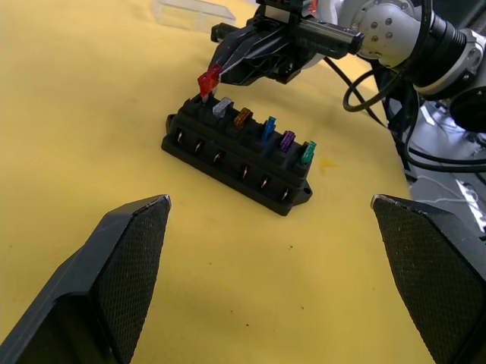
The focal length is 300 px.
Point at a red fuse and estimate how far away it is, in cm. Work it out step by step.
Pixel: (206, 80)
Opposite edges: (200, 91), (220, 65)
Apparent size = √((220 − 200)² + (91 − 65)²) = 33 px
Actual size ≈ 2.1 cm
Depth = focal length × actual size / apparent size = 300 × 2.1 / 33 = 19.1 cm
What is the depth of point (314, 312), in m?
0.157
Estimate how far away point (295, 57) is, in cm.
23.1
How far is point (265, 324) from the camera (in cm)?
14.4
